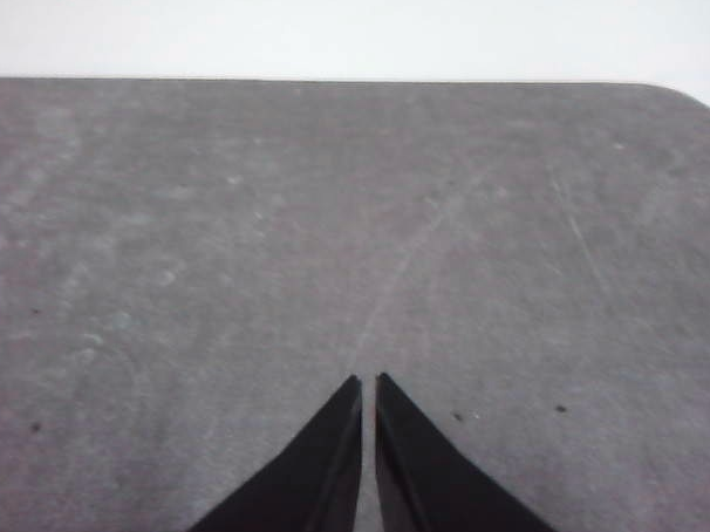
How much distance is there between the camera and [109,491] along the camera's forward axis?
0.220 metres

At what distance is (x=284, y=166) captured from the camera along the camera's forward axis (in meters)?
0.477

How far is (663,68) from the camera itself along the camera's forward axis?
2.332ft

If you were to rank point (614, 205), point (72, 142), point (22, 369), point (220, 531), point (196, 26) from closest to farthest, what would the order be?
point (220, 531) < point (22, 369) < point (614, 205) < point (72, 142) < point (196, 26)

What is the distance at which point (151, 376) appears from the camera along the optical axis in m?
0.271

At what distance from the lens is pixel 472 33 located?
660mm

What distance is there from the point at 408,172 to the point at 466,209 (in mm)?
75

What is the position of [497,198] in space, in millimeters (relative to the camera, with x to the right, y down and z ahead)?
(120, -57, 444)

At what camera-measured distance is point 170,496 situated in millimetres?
220

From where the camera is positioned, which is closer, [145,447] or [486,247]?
[145,447]

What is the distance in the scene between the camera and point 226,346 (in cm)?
29.1

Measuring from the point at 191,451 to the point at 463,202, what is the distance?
0.956 ft

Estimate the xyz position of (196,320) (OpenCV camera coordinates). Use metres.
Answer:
(-0.091, 0.031, 0.307)

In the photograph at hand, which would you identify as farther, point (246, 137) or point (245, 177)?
point (246, 137)

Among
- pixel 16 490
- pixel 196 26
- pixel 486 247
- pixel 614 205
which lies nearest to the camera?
pixel 16 490

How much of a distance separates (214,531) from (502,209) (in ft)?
1.301

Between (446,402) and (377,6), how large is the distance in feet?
1.726

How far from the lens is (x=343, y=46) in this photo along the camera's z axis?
25.83 inches

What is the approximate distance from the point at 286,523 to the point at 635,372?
275 millimetres

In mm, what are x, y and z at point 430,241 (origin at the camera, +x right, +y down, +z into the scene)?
(56, -18, 386)

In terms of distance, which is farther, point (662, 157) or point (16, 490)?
point (662, 157)

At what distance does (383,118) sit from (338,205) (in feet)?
0.667

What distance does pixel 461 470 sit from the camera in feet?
0.264
